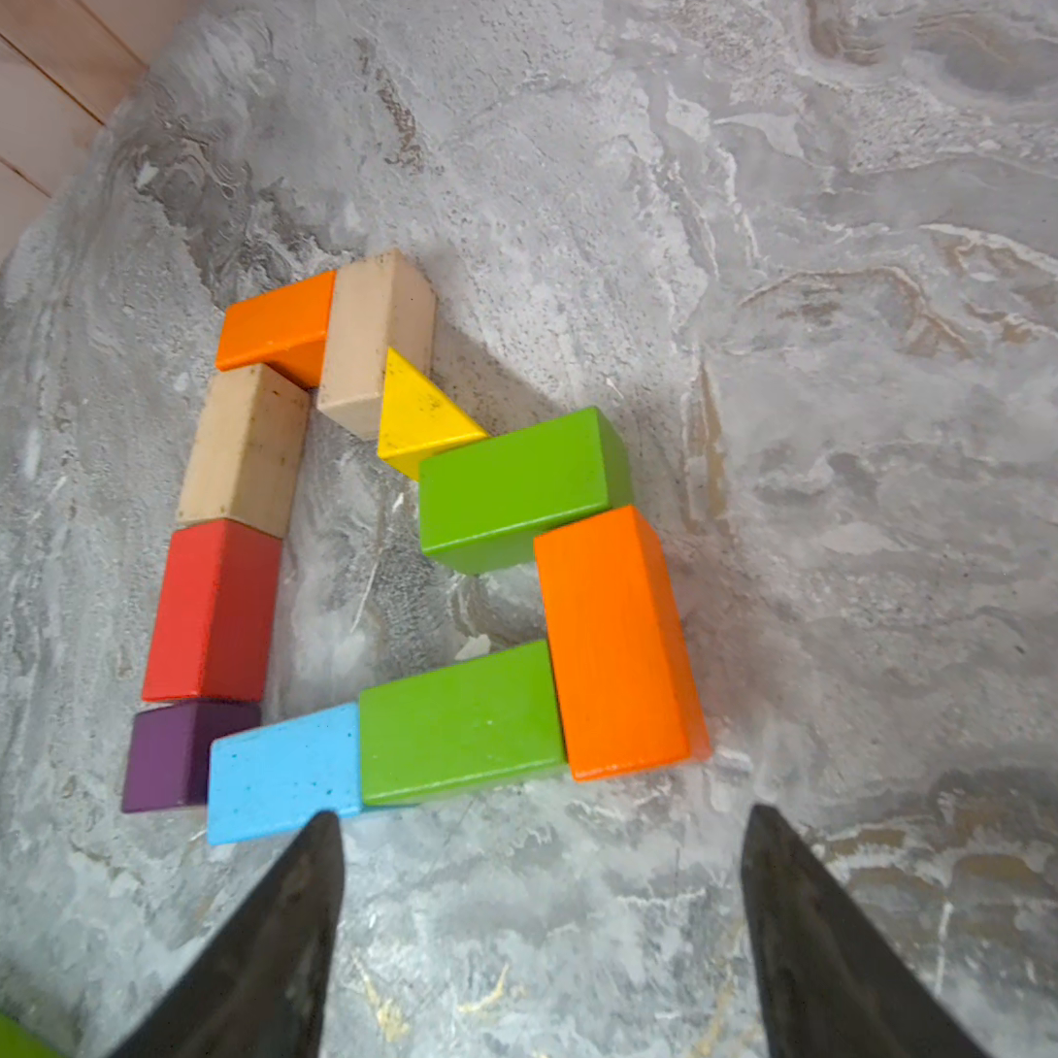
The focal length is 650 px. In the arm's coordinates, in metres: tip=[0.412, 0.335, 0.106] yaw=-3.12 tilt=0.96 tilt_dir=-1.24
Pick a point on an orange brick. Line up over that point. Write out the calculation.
Orange brick: pixel (633, 724)
Going straight down, the gripper lands at: (686, 825)
Error right in the picture: about -0.005 m
Error up in the picture: about 0.021 m
Picture right, in the arm's axes = (cos(yaw), sin(yaw)) = (cos(-3.12), sin(-3.12)) = (-1.000, -0.022)
Picture up, in the arm's axes = (-sin(yaw), cos(yaw)) = (0.022, -1.000)
Move = error right * picture right + error up * picture up = -0.005 * (-1.000, -0.022) + 0.021 * (0.022, -1.000) = (0.005, -0.021) m
Target = tip + move = (0.412, 0.335) + (0.005, -0.021) = (0.417, 0.314) m
Distance to move = sqrt(0.005^2 + (-0.021)^2) = 0.022 m
Lined up before moving (within 0.02 m)? 0.022 >= 0.02, so no
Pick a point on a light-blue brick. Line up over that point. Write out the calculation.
Light-blue brick: pixel (284, 769)
Going straight down, the gripper lands at: (686, 825)
Error right in the picture: about -0.111 m
Error up in the picture: about 0.012 m
Picture right, in the arm's axes = (cos(yaw), sin(yaw)) = (cos(-3.12), sin(-3.12)) = (-1.000, -0.022)
Picture up, in the arm's axes = (-sin(yaw), cos(yaw)) = (0.022, -1.000)
Move = error right * picture right + error up * picture up = -0.111 * (-1.000, -0.022) + 0.012 * (0.022, -1.000) = (0.111, -0.010) m
Target = tip + move = (0.412, 0.335) + (0.111, -0.010) = (0.523, 0.325) m
Distance to move = sqrt(0.111^2 + (-0.010)^2) = 0.111 m
Lined up before moving (within 0.02 m)? 0.111 >= 0.02, so no
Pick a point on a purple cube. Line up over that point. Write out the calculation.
Purple cube: pixel (174, 733)
Going straight down, the gripper lands at: (686, 825)
Error right in the picture: about -0.160 m
Error up in the picture: about 0.023 m
Picture right, in the arm's axes = (cos(yaw), sin(yaw)) = (cos(-3.12), sin(-3.12)) = (-1.000, -0.022)
Picture up, in the arm's axes = (-sin(yaw), cos(yaw)) = (0.022, -1.000)
Move = error right * picture right + error up * picture up = -0.160 * (-1.000, -0.022) + 0.023 * (0.022, -1.000) = (0.161, -0.019) m
Target = tip + move = (0.412, 0.335) + (0.161, -0.019) = (0.573, 0.316) m
Distance to move = sqrt(0.161^2 + (-0.019)^2) = 0.162 m
Lined up before moving (within 0.02 m)? 0.162 >= 0.02, so no
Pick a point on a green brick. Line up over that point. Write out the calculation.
Green brick: pixel (523, 481)
Going straight down, the gripper lands at: (686, 825)
Error right in the picture: about -0.033 m
Error up in the picture: about 0.084 m
Picture right, in the arm's axes = (cos(yaw), sin(yaw)) = (cos(-3.12), sin(-3.12)) = (-1.000, -0.022)
Picture up, in the arm's axes = (-sin(yaw), cos(yaw)) = (0.022, -1.000)
Move = error right * picture right + error up * picture up = -0.033 * (-1.000, -0.022) + 0.084 * (0.022, -1.000) = (0.035, -0.083) m
Target = tip + move = (0.412, 0.335) + (0.035, -0.083) = (0.447, 0.252) m
Distance to move = sqrt(0.035^2 + (-0.083)^2) = 0.090 m
Lined up before moving (within 0.02 m)? 0.090 >= 0.02, so no
